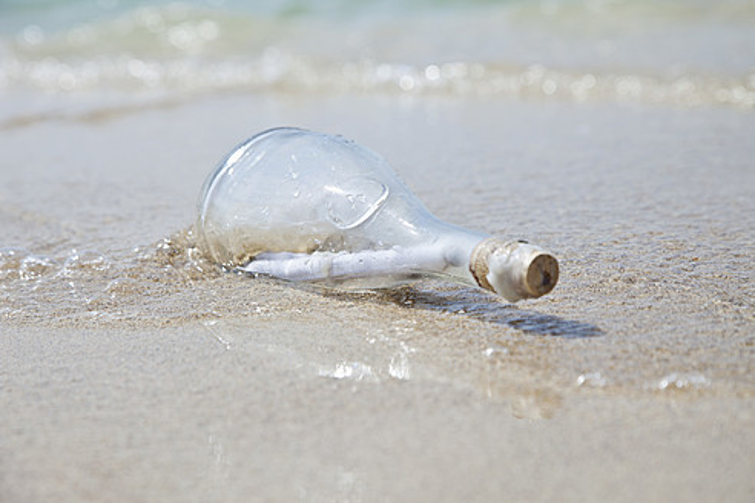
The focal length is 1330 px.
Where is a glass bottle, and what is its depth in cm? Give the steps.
Location: (347, 223)
Edge pixels: (206, 186), (556, 278)
Span in the image = √((556 − 206)² + (278 − 186)²) = 362 px
Actual span ≈ 18.9 cm
Distance = focal length × actual span / span in the image = 1330 × 18.9 / 362 = 69.4 cm
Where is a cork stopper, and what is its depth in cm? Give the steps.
Location: (513, 269)
Edge pixels: (471, 259), (557, 279)
Span in the image = √((557 − 471)² + (279 − 259)²) = 88 px
Actual span ≈ 4.0 cm
Distance = focal length × actual span / span in the image = 1330 × 4.0 / 88 = 60.5 cm
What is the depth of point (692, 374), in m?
0.595
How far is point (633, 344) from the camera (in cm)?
62.6
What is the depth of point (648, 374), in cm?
59.7
